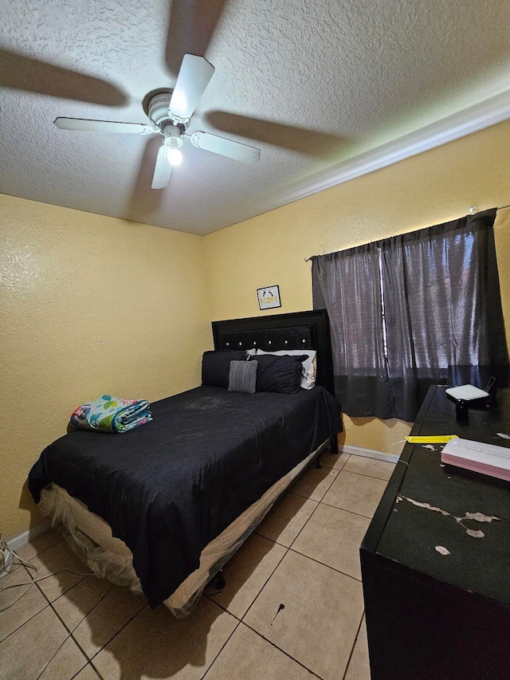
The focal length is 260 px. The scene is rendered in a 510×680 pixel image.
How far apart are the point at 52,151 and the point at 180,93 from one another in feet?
3.28

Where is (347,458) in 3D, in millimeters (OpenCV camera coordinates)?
(869, 1112, 2418)

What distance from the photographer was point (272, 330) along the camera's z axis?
9.08ft

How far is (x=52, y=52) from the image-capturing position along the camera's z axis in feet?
3.41

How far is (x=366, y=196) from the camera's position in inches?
83.8

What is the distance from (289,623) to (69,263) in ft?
9.02

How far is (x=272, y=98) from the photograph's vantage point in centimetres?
137

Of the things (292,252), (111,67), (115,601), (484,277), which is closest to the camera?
(111,67)

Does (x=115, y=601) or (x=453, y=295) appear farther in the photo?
(x=453, y=295)

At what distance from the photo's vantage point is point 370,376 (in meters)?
2.24

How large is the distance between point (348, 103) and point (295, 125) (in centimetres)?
31

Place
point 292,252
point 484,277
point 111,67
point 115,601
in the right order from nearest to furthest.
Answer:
1. point 111,67
2. point 115,601
3. point 484,277
4. point 292,252

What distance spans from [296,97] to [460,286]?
156cm

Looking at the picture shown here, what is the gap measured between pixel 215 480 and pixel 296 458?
78cm

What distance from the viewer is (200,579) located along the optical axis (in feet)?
3.94

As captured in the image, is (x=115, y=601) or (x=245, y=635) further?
(x=115, y=601)

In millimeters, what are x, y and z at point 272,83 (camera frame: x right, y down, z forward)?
(85, -1267, 1275)

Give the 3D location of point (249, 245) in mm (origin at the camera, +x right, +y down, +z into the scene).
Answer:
(-68, -1064, 2922)

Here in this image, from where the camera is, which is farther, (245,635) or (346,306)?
(346,306)

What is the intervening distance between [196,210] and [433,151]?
198 centimetres

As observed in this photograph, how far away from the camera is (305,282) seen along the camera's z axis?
256 centimetres

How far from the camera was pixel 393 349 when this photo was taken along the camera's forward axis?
2104 millimetres

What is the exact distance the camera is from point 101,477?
1.36 m
